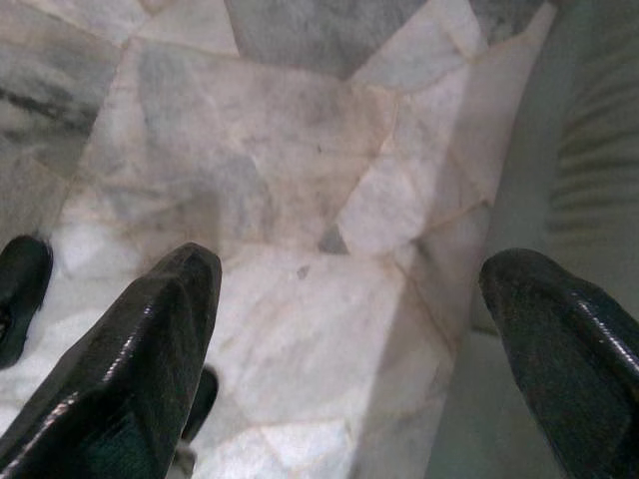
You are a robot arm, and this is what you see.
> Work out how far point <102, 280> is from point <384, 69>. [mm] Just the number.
623
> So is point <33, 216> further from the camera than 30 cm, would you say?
Yes.
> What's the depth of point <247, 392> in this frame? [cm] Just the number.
66.1
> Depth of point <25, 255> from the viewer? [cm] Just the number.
59.5
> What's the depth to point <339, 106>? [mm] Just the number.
743
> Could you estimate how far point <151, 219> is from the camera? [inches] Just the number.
25.9
